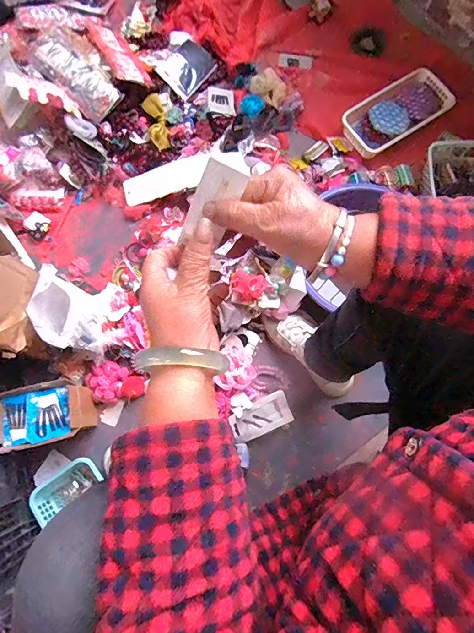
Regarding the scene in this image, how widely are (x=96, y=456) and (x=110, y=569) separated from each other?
1.902 ft

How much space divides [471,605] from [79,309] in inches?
25.42

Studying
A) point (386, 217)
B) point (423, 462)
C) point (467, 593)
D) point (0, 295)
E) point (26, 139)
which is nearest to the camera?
point (467, 593)

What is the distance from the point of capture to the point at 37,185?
33.85 inches

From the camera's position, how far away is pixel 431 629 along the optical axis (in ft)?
0.484

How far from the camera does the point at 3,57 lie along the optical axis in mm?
872

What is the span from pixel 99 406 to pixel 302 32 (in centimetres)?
113.1

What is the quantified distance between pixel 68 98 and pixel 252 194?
0.799 meters

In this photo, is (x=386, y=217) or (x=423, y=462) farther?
(x=386, y=217)

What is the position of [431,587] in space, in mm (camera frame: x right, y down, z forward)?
(84, 117, 158)

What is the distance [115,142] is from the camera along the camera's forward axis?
87.5 centimetres

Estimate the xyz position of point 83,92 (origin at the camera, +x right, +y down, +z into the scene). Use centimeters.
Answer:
(-35.3, -51.6, 84.6)

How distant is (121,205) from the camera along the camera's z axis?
0.873 meters

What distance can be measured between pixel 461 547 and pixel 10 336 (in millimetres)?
629

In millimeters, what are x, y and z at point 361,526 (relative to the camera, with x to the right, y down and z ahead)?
(72, 120, 210)

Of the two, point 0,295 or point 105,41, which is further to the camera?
point 105,41

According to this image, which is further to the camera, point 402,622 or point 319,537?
point 319,537

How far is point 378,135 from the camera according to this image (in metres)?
0.884

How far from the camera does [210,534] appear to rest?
240 millimetres

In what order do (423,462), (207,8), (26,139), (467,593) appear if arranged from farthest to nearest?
(207,8), (26,139), (423,462), (467,593)

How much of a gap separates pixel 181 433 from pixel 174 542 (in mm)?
66

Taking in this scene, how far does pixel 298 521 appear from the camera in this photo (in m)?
0.379

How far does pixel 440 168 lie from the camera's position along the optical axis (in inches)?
33.04
